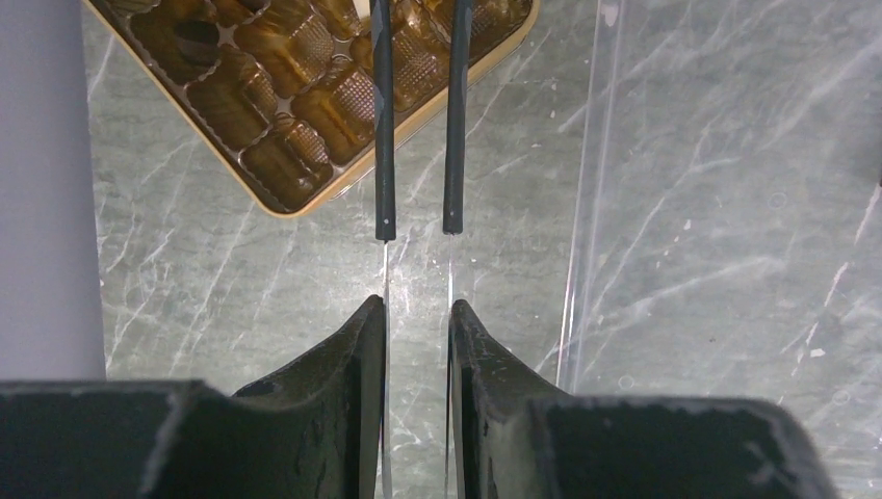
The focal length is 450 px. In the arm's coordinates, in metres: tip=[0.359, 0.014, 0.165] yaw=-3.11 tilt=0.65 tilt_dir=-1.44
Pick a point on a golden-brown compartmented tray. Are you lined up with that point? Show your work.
Golden-brown compartmented tray: pixel (258, 64)
Where the gripper would land if lowered straight down: (448, 223)
Error right in the image ≈ -0.098 m
Error up in the image ≈ 0.091 m
Image right, in the arm's axes = (cos(yaw), sin(yaw)) = (cos(-3.11), sin(-3.11)) = (-1.000, -0.032)
Image up, in the arm's axes = (-sin(yaw), cos(yaw)) = (0.032, -1.000)
Move = error right * image right + error up * image up = -0.098 * (-1.000, -0.032) + 0.091 * (0.032, -1.000) = (0.101, -0.088) m
Goal = tip + move = (0.359, 0.014) + (0.101, -0.088) = (0.460, -0.074) m
Length of the move = sqrt(0.101^2 + (-0.088)^2) = 0.134 m
Lined up (within 0.02 m)? 0.134 >= 0.02, so no
